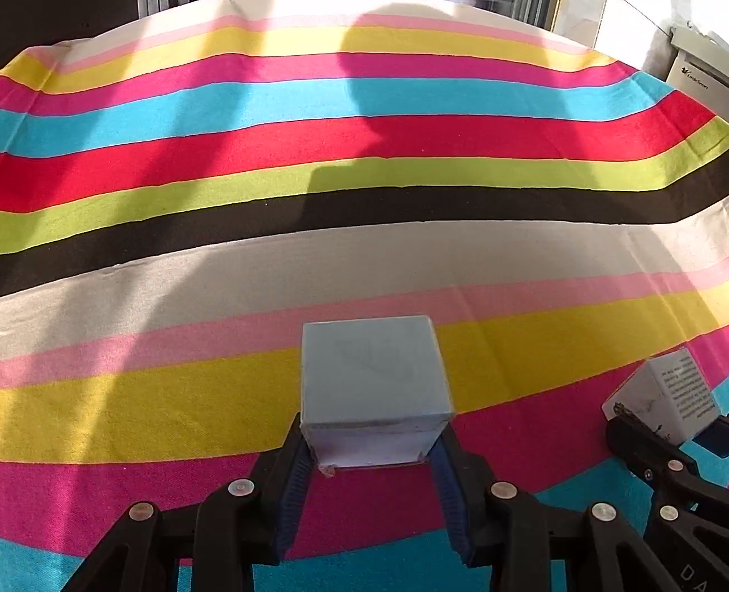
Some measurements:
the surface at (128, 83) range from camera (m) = 0.257
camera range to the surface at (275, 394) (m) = 0.132
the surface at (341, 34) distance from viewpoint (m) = 0.314
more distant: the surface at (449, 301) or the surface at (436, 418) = surface at (449, 301)
